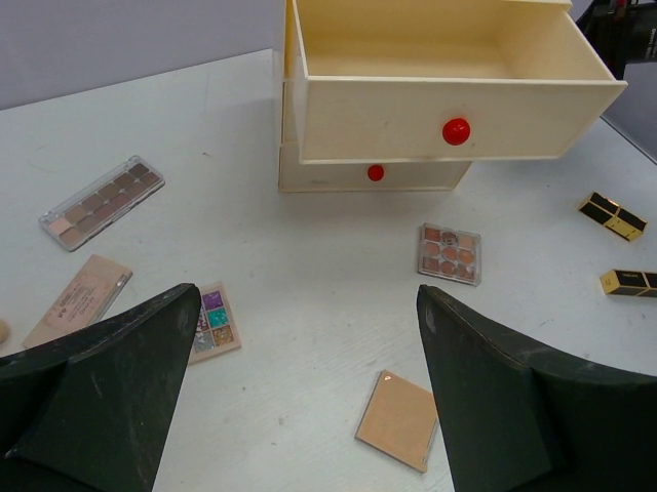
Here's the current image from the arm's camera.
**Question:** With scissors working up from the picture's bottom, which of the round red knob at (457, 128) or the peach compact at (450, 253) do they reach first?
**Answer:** the peach compact

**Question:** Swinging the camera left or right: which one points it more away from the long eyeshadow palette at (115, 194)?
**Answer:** right

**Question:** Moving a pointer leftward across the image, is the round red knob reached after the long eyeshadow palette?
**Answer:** no

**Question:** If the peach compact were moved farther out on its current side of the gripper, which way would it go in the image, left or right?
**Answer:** right

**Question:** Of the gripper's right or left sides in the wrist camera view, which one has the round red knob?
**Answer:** right

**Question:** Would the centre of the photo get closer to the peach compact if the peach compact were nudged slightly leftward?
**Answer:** yes

